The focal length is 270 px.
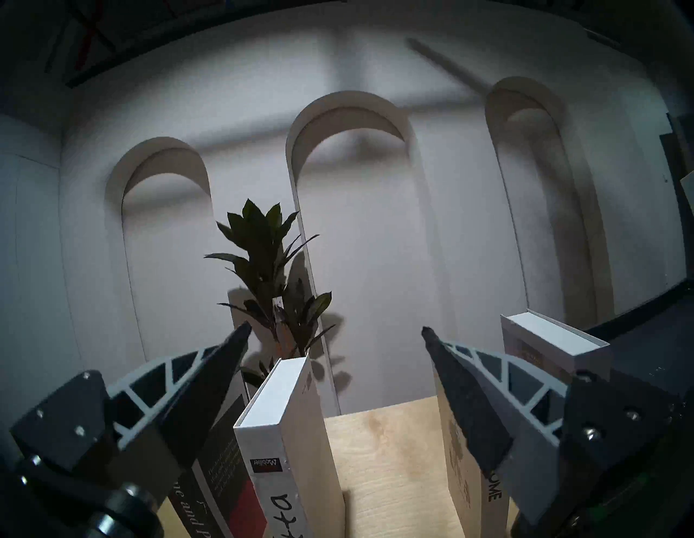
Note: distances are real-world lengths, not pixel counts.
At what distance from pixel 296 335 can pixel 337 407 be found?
0.617 metres

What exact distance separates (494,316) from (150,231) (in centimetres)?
233.5

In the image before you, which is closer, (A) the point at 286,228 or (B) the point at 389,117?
(A) the point at 286,228

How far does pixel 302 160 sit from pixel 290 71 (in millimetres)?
560

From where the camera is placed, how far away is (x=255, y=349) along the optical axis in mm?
1528

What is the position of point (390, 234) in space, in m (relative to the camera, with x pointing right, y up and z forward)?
(0.331, 0.214, 1.719)

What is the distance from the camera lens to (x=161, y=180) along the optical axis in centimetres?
171.0

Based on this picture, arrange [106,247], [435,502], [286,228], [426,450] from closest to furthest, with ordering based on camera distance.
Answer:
[435,502]
[426,450]
[286,228]
[106,247]

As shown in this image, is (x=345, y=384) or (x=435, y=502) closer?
(x=435, y=502)

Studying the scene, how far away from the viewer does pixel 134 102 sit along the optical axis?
5.019 feet

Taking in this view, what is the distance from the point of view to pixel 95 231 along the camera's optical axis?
59.48 inches

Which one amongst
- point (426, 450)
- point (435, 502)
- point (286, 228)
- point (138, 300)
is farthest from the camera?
point (138, 300)

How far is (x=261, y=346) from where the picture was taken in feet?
5.013

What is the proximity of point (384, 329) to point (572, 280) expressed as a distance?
1.465 m

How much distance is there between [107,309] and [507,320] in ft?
6.913

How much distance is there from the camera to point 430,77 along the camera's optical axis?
1541 millimetres

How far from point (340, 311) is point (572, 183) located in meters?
2.004

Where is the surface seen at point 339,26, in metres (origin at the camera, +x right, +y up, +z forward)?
(-0.004, 1.622, 1.543)

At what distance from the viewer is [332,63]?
5.056 ft

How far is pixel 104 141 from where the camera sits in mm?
1523

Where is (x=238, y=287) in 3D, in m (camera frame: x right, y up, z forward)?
(-0.601, -0.121, 1.549)

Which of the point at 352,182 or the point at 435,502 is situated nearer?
the point at 435,502

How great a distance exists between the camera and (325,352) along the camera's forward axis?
160.8 centimetres
